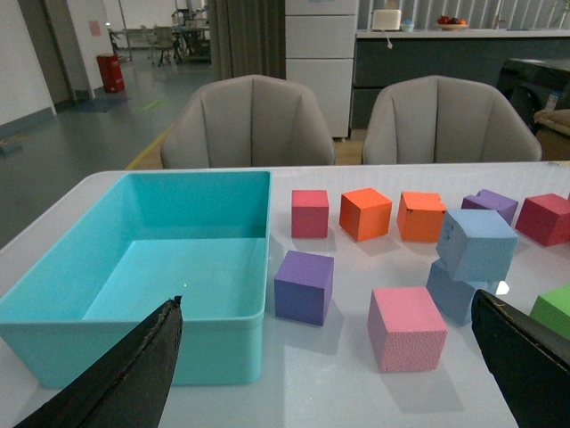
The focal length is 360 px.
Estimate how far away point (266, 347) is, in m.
0.396
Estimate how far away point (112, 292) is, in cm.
47.5
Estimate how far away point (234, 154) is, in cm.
103.2
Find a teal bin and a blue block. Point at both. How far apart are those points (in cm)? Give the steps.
Teal bin: at (166, 235), depth ≈ 59.3 cm
Blue block: at (476, 245), depth ≈ 36.7 cm
Offset across the image ≈ 39.6 cm
Depth offset = 59.3 - 36.7 = 22.6 cm
Straight-line distance = √(offset across the image² + depth offset²) = √(39.6² + 22.6²) = 45.6 cm
